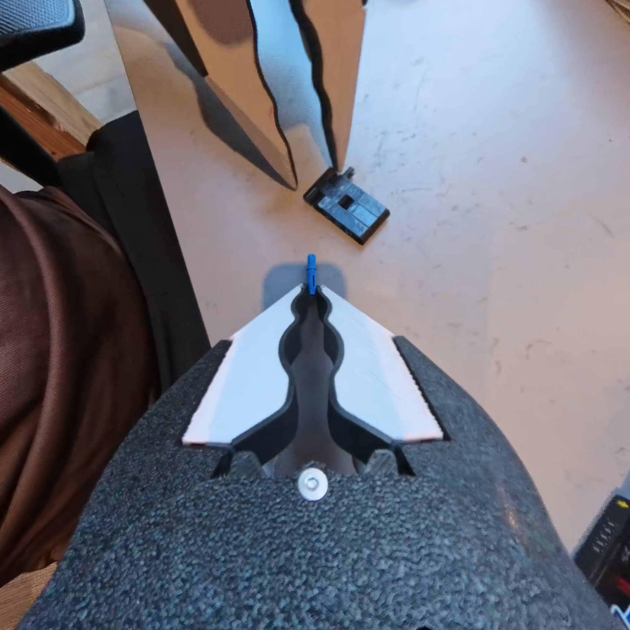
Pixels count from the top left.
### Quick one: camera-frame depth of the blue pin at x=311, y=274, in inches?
5.8 inches

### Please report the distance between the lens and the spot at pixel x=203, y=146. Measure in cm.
17.5 centimetres

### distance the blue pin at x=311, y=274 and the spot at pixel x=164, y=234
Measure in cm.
19.1 centimetres

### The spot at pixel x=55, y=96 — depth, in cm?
66.4 centimetres

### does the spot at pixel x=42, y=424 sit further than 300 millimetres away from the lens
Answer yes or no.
no

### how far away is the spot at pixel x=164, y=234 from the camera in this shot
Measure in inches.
10.2 inches

